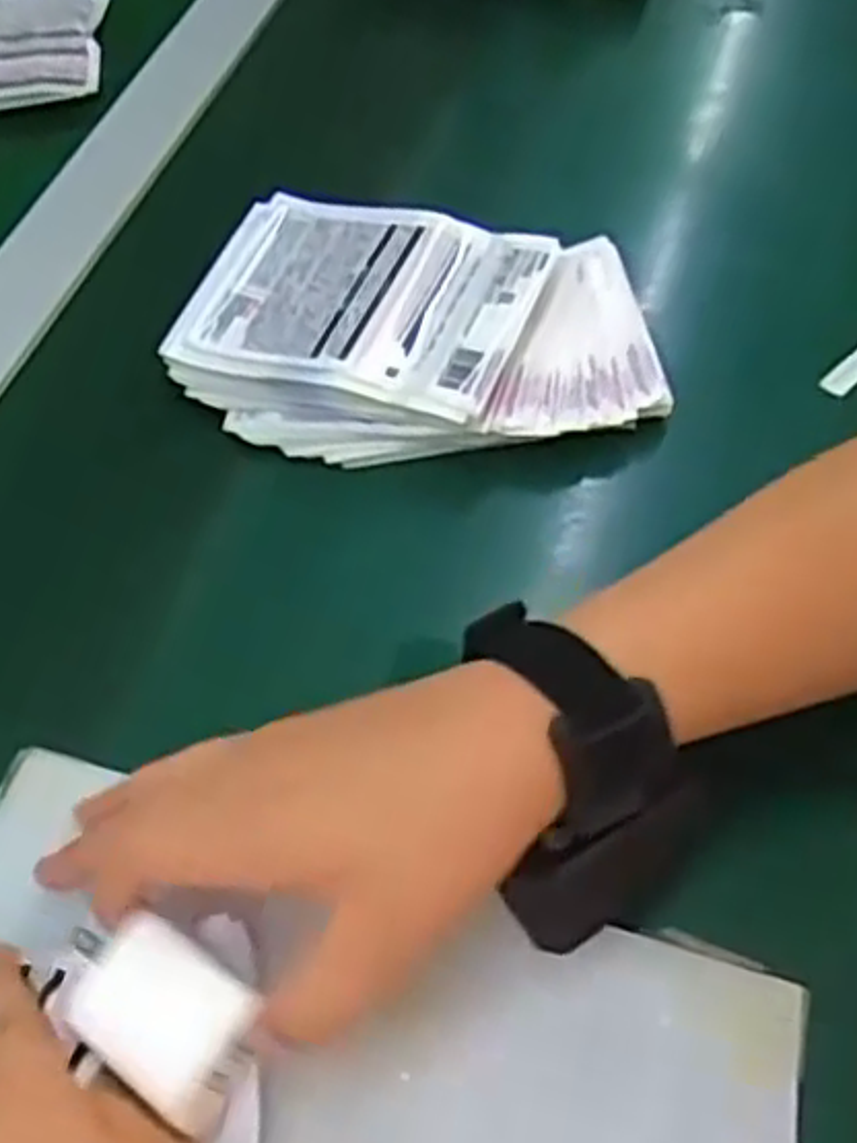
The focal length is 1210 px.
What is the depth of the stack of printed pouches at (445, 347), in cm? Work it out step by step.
Edges: (160, 343), (672, 408)
Physical span ≈ 22.6 cm
Apparent span = √((672 − 160)² + (408 − 343)²) = 516 px
Depth = focal length × physical span ÷ apparent span = 1210 × 22.6 ÷ 516 = 53.0 cm
